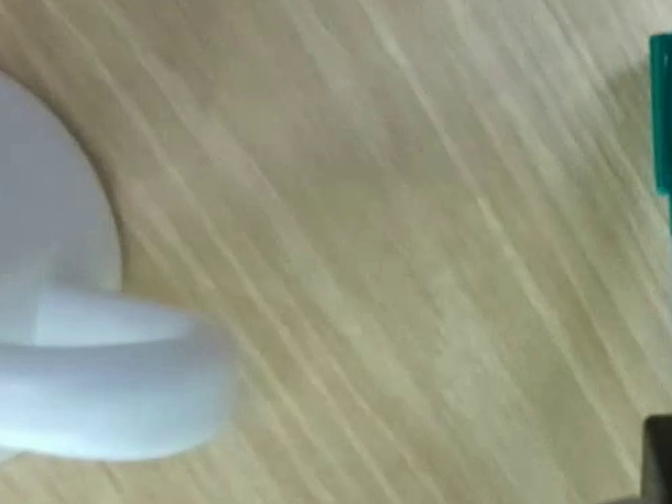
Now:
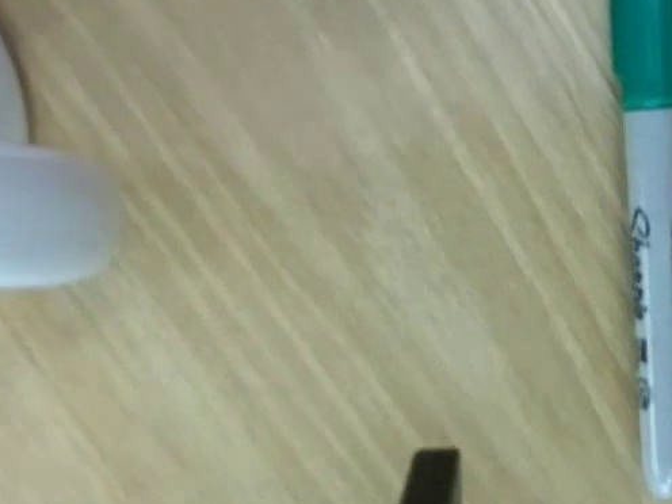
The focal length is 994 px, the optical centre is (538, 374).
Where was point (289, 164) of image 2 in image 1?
[364, 299]
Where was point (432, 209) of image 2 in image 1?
[499, 339]
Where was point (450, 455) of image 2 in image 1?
moved
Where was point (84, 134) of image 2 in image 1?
[170, 272]
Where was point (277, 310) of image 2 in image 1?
[349, 434]
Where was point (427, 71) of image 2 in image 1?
[496, 213]
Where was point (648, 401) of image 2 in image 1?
out of view
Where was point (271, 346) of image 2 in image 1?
[343, 467]
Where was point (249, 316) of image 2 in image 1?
[323, 439]
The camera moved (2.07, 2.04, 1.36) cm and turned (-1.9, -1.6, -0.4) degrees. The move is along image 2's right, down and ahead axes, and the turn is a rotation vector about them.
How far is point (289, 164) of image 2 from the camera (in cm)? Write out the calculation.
Same point in image 1: (364, 299)
Lens distortion: small
Corrected for the turn = (364, 299) rotated by (1.9, 1.6, 0.4) degrees = (393, 265)
Disparity in x = 393 - 289 = 104 px
Pixels from centre = 393 - 538 = -145 px
Depth = (focal length * move right - pixels from centre * move ahead) / disparity = (994 * 2.07 - (-145) * 1.36) / 104 = (2057.58 - (-197.2)) / 104 = 2254.78 / 104 = 21.7 cm
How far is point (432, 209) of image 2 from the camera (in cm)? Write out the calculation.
Same point in image 1: (499, 339)
Lens distortion: small
Corrected for the turn = (499, 339) rotated by (1.9, 1.6, 0.4) degrees = (527, 306)
Disparity in y = 306 - 209 = 97 px
Pixels from centre = 306 - 374 = -68 px
Depth = (focal length * move down - pixels from centre * move ahead) / disparity = (994 * 2.04 - (-68) * 1.36) / 97 = (2027.76 - (-92.48)) / 97 = 2120.24 / 97 = 21.9 cm
